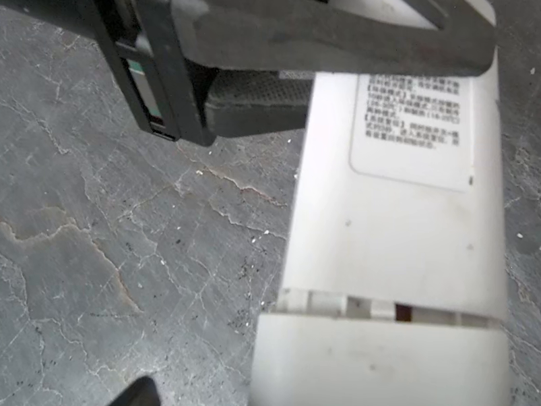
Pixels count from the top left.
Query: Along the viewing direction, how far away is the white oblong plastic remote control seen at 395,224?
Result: Approx. 10.2 centimeters
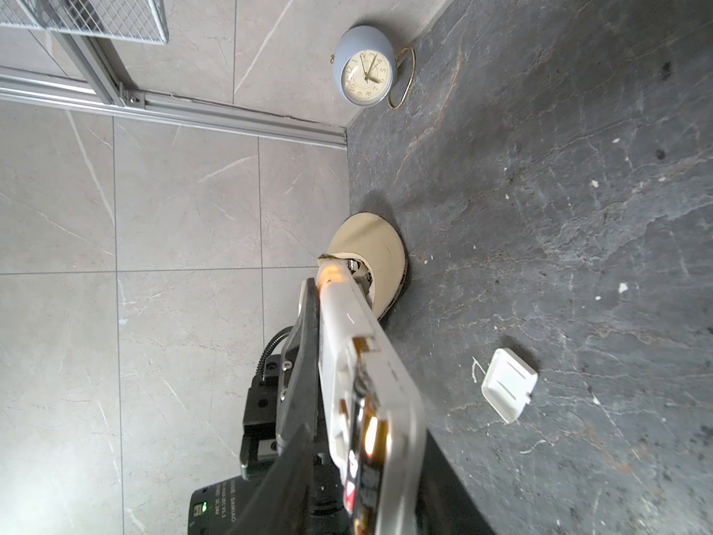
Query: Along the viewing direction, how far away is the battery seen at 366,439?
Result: Approx. 7.1 centimeters
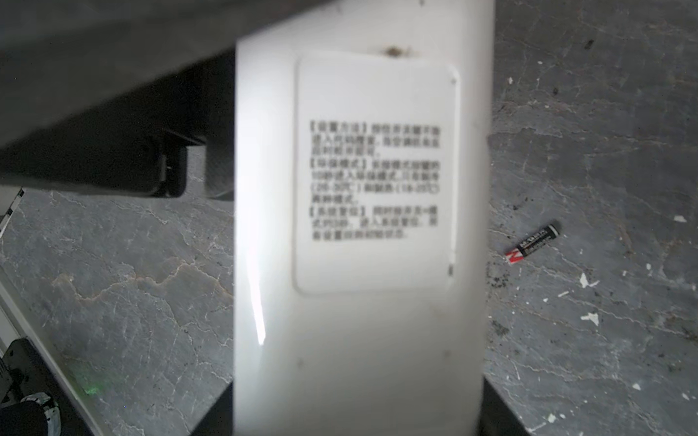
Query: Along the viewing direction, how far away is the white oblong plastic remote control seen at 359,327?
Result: Approx. 6.3 centimeters
